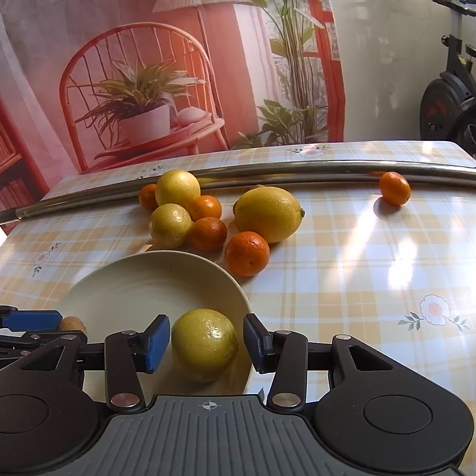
Q1. If the photo were cut vertically halfway between the yellow-and-white checked floral oilcloth and the dimpled yellow-green lemon, would the dimpled yellow-green lemon be on the right or left piece?
A1. left

Q2. Would someone who claims the potted plant lies right of the image centre be mistaken?
A2. yes

Q3. To make 'the dimpled yellow-green lemon is ___ the camera than the potted plant' true, which would you put in the blank, closer to or farther from?
A3. closer to

Q4. Is the potted plant neither left of the centre nor in the exact middle of the photo?
A4. no

Q5. Explaining to a person looking back at the camera: is the yellow-and-white checked floral oilcloth on their right or left relative to the dimpled yellow-green lemon?
A5. left

